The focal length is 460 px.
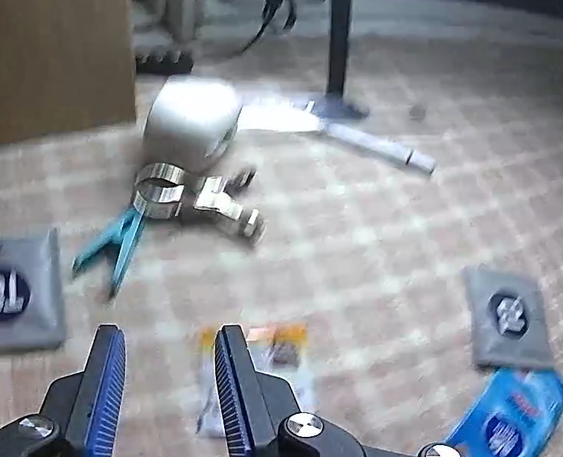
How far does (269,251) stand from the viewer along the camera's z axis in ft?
0.948

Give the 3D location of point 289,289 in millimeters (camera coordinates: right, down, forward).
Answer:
(5, 37, 276)

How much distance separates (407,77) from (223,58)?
194 millimetres

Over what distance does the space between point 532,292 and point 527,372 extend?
6.9 centimetres

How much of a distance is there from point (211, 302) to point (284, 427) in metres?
0.186

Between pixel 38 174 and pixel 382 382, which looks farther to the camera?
pixel 38 174

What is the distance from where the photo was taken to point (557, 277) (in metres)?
0.338

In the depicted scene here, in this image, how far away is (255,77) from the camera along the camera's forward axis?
0.391 meters

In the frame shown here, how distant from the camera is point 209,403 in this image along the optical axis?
22.6 centimetres

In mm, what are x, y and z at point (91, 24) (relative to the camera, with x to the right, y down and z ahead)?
(-119, -136, 260)

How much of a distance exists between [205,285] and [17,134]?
178 millimetres

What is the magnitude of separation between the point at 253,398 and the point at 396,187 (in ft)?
0.935

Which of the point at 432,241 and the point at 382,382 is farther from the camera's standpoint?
the point at 432,241

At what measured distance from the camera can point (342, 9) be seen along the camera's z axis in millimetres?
340

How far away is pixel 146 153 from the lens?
29.0cm

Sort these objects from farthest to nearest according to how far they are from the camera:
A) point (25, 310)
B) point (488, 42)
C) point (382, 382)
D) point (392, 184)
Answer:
point (488, 42), point (392, 184), point (382, 382), point (25, 310)

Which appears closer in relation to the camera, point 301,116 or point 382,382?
point 382,382

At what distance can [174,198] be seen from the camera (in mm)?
277

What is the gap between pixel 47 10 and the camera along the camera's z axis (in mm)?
239

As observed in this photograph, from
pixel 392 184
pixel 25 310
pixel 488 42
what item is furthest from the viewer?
pixel 488 42

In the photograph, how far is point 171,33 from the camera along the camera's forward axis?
40.4cm

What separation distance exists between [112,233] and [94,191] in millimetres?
46

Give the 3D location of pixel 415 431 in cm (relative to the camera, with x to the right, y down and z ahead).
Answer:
(8.3, 11.6, 24.1)
